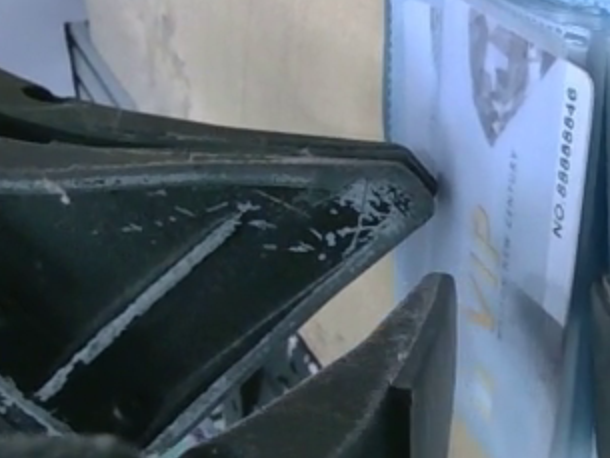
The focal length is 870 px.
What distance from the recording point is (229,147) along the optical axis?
0.577 feet

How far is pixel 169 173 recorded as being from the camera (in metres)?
0.164

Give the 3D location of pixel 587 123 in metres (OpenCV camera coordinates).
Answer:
(0.041, -0.015, 0.122)

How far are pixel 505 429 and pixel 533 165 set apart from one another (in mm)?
59

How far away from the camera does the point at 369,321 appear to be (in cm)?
27.6

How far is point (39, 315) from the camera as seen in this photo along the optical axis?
17.7 centimetres

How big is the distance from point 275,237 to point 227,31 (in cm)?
19.2

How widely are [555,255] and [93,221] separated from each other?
84 mm

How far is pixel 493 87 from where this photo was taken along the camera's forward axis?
0.475ft

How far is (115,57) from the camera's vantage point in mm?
574

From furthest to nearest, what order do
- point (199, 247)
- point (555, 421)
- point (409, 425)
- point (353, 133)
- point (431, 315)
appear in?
1. point (353, 133)
2. point (199, 247)
3. point (555, 421)
4. point (431, 315)
5. point (409, 425)

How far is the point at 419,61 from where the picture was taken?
6.83 inches

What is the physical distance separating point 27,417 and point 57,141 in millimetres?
52

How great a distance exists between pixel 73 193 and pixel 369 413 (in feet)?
0.303

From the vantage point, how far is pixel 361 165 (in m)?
0.165

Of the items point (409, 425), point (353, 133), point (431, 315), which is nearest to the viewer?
point (409, 425)

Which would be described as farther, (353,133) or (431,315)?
(353,133)

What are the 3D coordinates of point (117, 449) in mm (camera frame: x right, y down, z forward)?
(-7, 9, 38)

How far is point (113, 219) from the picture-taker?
0.170 meters

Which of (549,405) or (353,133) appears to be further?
(353,133)

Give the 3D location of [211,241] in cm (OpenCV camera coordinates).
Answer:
(-1.6, 0.2, 16.9)

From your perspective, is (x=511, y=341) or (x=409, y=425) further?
(x=511, y=341)

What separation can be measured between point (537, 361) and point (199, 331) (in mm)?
66
